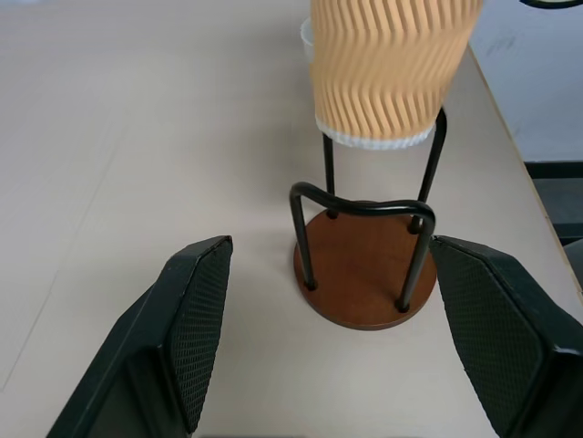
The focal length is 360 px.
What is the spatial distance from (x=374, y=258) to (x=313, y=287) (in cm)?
5.0

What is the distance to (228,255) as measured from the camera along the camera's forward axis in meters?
0.103

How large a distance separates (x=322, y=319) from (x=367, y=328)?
31mm

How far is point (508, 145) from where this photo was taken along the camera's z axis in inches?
12.57

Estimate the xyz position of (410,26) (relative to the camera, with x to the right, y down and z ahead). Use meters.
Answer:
(0.041, -0.068, 0.124)

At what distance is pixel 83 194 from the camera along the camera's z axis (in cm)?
34.2

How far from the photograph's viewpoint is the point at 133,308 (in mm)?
66

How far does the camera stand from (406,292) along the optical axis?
19.9 cm

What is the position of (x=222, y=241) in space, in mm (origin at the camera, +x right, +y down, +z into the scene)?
(-19, 6, 100)

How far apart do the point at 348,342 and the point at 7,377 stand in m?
0.237

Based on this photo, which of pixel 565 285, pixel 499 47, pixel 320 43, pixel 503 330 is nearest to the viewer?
pixel 503 330

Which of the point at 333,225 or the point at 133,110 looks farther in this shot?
the point at 133,110

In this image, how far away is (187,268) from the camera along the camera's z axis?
0.074 meters

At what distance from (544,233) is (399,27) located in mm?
223

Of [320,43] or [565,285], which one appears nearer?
[320,43]

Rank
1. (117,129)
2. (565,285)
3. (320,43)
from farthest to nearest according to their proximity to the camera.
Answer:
(117,129), (565,285), (320,43)

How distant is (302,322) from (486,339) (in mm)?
181

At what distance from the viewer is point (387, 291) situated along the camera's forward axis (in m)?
0.242

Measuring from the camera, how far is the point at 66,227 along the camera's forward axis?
32.0cm

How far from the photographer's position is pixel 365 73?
14.2cm

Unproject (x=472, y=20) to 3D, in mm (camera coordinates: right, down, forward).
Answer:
(67, -74, 131)

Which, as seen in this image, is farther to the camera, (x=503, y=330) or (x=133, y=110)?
(x=133, y=110)

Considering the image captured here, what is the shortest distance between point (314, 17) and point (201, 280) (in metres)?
0.123
